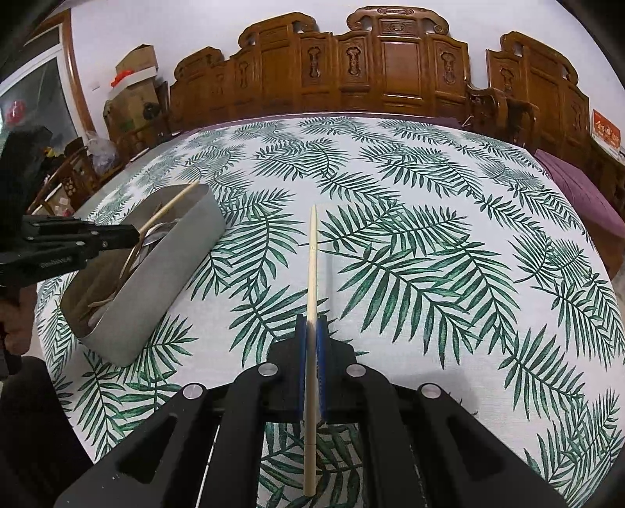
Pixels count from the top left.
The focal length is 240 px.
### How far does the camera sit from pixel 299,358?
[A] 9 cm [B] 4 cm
A

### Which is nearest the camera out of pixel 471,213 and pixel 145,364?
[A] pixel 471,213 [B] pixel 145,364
B

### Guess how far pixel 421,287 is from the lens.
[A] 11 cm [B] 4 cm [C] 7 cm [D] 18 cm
D

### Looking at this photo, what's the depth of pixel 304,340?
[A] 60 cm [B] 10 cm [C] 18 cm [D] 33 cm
B

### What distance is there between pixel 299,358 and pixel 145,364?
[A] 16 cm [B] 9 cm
A

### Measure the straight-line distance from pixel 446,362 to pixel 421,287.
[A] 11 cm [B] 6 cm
B

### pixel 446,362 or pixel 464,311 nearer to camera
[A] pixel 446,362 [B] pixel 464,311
A

